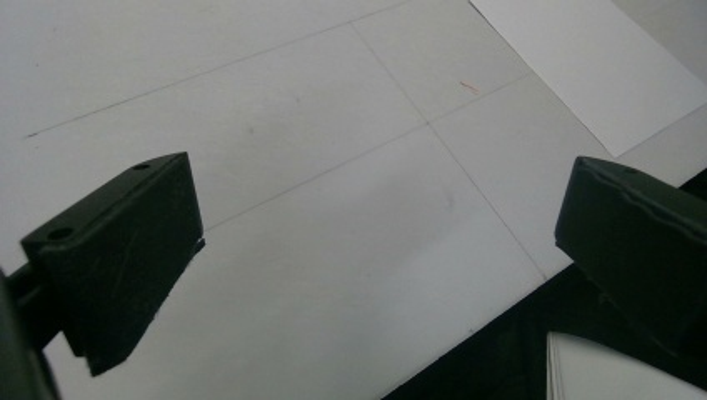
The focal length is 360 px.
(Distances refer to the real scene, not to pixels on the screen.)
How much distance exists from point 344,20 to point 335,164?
4.36 inches

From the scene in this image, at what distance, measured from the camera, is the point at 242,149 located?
0.647ft

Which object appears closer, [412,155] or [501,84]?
[412,155]

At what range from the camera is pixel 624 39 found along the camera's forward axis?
0.262m

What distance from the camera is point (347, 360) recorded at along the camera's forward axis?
161 millimetres

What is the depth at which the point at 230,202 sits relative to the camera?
18.5cm

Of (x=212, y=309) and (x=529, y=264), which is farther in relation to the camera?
(x=529, y=264)

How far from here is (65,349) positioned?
0.492ft

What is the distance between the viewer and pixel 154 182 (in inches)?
2.74

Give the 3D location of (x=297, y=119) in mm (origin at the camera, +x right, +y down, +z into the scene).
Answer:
(-32, -47, 208)

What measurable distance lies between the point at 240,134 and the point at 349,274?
9.8cm

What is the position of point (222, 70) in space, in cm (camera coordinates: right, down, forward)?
(-7.9, -7.8, 21.7)

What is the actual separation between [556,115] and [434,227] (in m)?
0.116

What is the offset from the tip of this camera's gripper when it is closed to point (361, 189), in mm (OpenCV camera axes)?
(-1, -1, 87)

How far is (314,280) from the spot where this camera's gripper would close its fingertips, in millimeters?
82

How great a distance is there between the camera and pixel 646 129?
0.231 meters

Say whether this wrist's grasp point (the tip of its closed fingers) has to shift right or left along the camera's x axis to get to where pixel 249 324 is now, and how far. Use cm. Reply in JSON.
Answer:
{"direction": "left", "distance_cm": 5.2}

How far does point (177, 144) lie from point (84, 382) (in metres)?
0.116

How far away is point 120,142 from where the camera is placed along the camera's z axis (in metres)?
0.191

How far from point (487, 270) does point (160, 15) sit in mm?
250

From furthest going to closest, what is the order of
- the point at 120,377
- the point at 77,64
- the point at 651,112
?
the point at 651,112
the point at 77,64
the point at 120,377

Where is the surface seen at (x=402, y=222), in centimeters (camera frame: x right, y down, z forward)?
(2.6, 1.2, 18.9)

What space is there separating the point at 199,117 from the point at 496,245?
0.579ft

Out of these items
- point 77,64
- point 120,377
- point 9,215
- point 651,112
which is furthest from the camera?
point 651,112

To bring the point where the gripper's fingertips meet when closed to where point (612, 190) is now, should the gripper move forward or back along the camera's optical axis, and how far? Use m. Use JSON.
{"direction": "back", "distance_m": 0.034}

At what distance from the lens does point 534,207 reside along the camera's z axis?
0.660ft
